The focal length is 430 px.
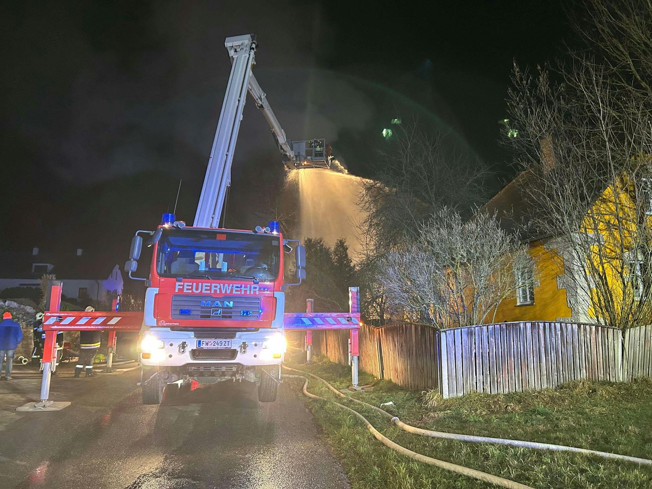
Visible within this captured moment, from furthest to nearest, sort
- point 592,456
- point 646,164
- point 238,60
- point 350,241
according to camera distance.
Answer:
point 350,241 → point 238,60 → point 646,164 → point 592,456

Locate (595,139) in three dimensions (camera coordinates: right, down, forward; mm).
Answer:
(6071, -2360, 9680)

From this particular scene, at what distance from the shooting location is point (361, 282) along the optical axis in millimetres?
18578

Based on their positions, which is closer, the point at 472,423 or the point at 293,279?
the point at 472,423

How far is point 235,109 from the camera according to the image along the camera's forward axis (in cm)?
1134

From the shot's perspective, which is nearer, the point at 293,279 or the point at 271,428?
the point at 271,428

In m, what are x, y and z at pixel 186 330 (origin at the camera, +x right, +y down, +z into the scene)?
(-2.17, 1.34, 6.69)

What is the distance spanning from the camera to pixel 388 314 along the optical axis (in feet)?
51.5

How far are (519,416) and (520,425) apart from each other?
0.46 meters

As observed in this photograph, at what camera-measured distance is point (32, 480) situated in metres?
4.11

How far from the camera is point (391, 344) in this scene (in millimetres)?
9336

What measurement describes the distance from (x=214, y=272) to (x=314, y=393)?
3.32 m

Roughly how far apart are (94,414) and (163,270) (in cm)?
249

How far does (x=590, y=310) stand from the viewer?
10.4 m

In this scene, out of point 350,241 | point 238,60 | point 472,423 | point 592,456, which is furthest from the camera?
point 350,241

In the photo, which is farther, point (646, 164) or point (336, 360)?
point (336, 360)

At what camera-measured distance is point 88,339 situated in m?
10.6

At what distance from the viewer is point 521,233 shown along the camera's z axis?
14703 millimetres

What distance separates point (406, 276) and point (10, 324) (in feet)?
31.7

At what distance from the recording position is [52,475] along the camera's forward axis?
14.0ft

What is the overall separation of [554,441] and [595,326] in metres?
4.36

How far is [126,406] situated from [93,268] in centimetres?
4462

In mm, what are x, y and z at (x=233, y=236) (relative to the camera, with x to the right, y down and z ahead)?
(-1616, -137, 7496)
